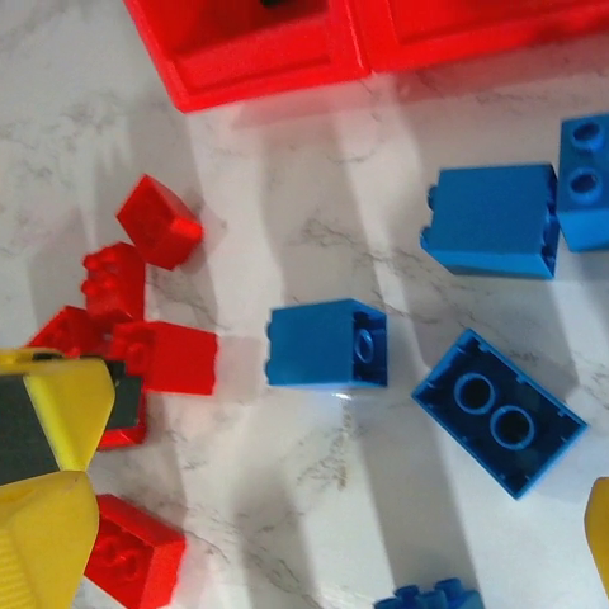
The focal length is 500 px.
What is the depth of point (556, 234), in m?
0.175
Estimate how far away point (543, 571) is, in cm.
16.4
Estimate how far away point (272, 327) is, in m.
0.203
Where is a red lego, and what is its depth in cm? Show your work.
Pixel: (156, 221)
Endpoints: (136, 246), (181, 202)
Size in the image = √((181 - 136)² + (246 - 202)²) = 63 px
Real size ≈ 3.5 cm
Distance from the camera = focal length × real size / size in the image = 500 × 3.5 / 63 = 27.8 cm
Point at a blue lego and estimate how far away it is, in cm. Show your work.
Pixel: (511, 425)
Endpoints: (440, 363), (552, 462)
Size in the image = √((552 - 440)² + (462 - 363)²) = 149 px
Real size ≈ 4.7 cm
Distance from the camera = focal length × real size / size in the image = 500 × 4.7 / 149 = 15.8 cm
